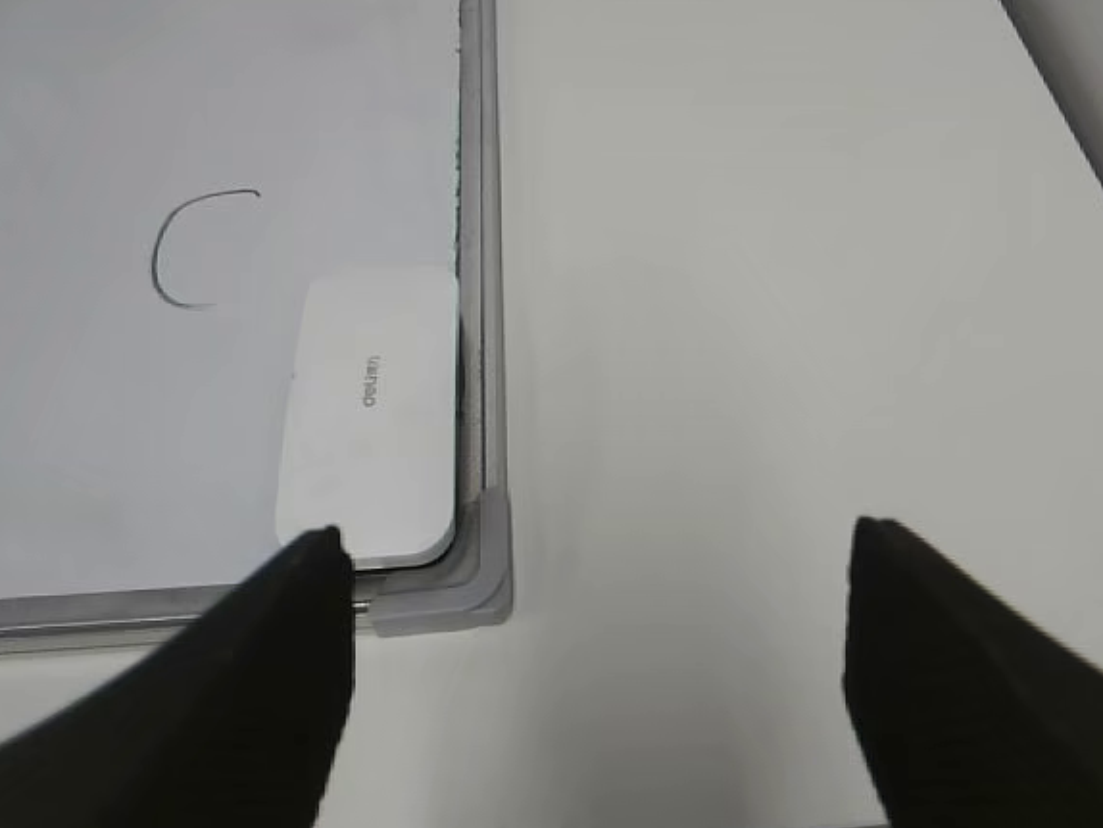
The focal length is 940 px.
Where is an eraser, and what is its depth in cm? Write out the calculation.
Position in the image: (371, 414)
Edges: (286, 416), (453, 418)
Apparent size = √((453 − 286)² + (418 − 416)²) = 167 px
Physical size ≈ 5.9 cm
Distance from the camera = focal length × physical size ÷ apparent size = 940 × 5.9 ÷ 167 = 33.2 cm
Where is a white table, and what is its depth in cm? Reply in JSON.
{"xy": [756, 310], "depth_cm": 41.1}
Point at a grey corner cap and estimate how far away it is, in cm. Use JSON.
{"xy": [467, 571], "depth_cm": 32.9}
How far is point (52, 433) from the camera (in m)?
0.372
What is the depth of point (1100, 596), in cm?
33.7
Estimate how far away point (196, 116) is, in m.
0.477
